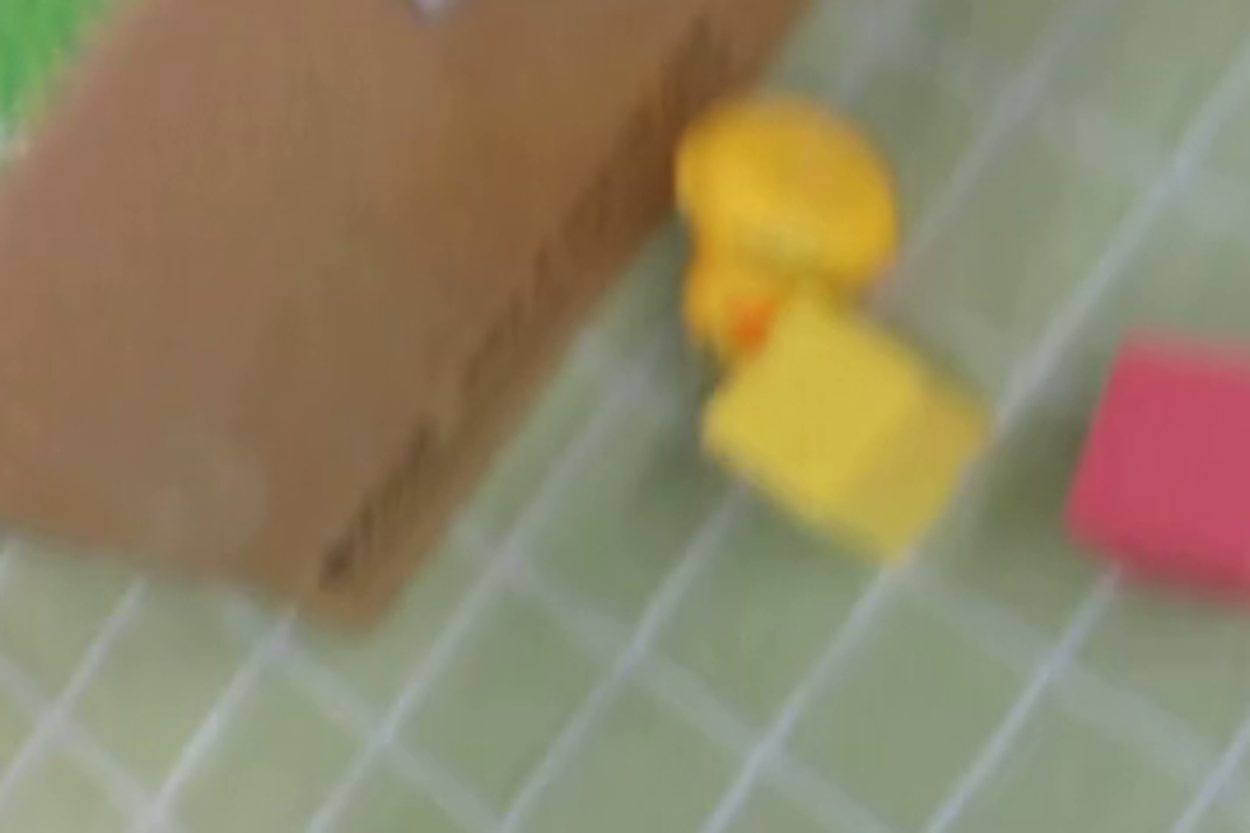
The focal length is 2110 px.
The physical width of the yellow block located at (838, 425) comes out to 0.050 m.
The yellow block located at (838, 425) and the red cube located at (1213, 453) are 0.075 m apart.
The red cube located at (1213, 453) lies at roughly 0.377 m from the camera.
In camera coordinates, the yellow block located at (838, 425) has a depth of 0.410 m.
